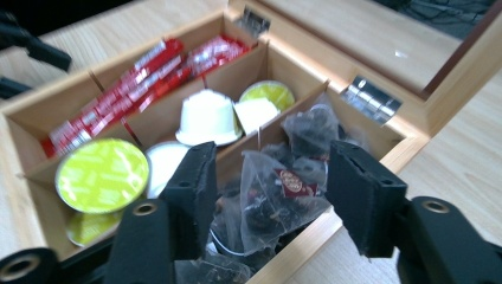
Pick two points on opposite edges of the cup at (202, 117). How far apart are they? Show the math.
True size ≈ 4.0 cm
Edges: (181, 117), (235, 117)
Size in the image = 235 - 181 = 54 px
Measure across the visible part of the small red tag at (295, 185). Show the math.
True size ≈ 1.4 cm
Edges: (295, 175), (295, 197)
Size in the image = 197 - 175 = 22 px
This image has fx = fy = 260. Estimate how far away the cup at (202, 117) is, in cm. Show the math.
Depth = focal length × true size / size in the image = 260 × 4.0 / 54 = 19.3 cm
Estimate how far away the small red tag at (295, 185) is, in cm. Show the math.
Depth = focal length × true size / size in the image = 260 × 1.4 / 22 = 16.5 cm
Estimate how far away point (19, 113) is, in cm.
19.8
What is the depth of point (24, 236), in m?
0.140
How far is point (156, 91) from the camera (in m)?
0.206
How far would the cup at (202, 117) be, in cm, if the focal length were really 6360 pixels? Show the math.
Depth = focal length × true size / size in the image = 6360 × 4.0 / 54 = 471.1 cm
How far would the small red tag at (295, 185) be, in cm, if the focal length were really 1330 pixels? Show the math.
Depth = focal length × true size / size in the image = 1330 × 1.4 / 22 = 84.6 cm
